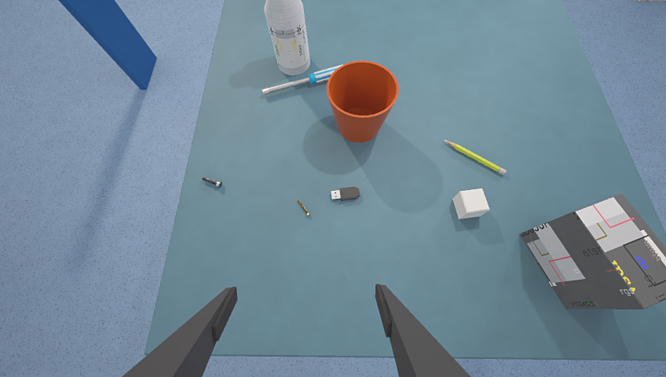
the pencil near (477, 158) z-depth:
40.0 cm
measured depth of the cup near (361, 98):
42.8 cm
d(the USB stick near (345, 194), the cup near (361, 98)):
15.1 cm
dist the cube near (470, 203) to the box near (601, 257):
12.6 cm
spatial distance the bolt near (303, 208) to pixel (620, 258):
32.6 cm
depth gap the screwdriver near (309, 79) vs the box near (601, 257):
18.9 cm
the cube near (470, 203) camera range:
35.2 cm
